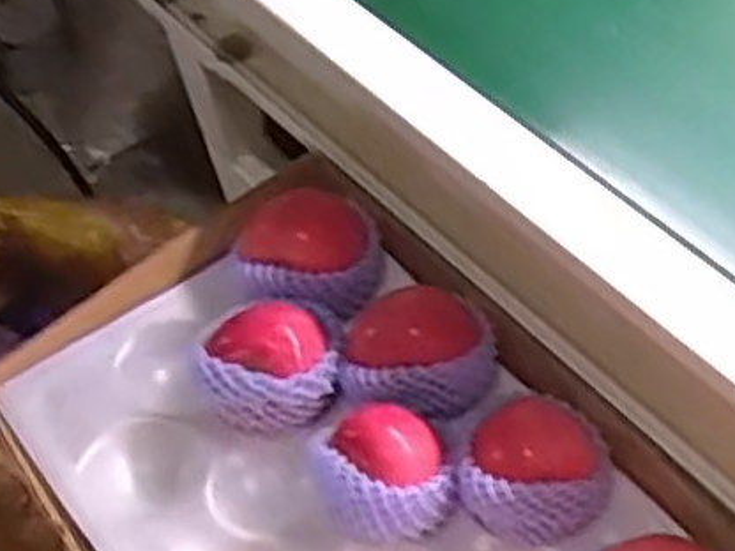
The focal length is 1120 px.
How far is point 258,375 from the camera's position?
2.448 ft

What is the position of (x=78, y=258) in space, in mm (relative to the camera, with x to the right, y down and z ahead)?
(-315, -18, 1253)

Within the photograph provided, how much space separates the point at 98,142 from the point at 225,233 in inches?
48.67

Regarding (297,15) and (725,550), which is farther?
(297,15)

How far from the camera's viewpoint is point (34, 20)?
1221mm

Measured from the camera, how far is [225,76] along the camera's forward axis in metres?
1.020

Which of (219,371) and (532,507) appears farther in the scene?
(219,371)

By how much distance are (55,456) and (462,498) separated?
0.923ft

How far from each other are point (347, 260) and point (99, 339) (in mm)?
196

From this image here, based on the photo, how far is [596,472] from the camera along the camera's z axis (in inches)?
27.41

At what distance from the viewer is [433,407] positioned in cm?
75.0

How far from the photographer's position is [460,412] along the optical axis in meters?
0.765

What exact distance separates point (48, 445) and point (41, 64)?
2.199 feet

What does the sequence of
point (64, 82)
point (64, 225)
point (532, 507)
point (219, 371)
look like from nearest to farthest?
point (532, 507) < point (219, 371) < point (64, 225) < point (64, 82)

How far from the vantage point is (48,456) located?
776 millimetres

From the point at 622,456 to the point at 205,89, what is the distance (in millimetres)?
549

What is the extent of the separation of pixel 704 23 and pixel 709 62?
6.1 centimetres

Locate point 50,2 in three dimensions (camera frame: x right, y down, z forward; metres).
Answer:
(-0.339, -0.292, 1.230)

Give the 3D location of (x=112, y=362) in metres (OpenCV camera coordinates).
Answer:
(-0.185, 0.064, 0.828)

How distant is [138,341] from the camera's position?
2.743ft

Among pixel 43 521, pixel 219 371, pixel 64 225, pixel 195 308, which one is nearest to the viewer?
pixel 219 371

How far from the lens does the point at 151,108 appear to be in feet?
6.355

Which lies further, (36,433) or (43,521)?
(43,521)
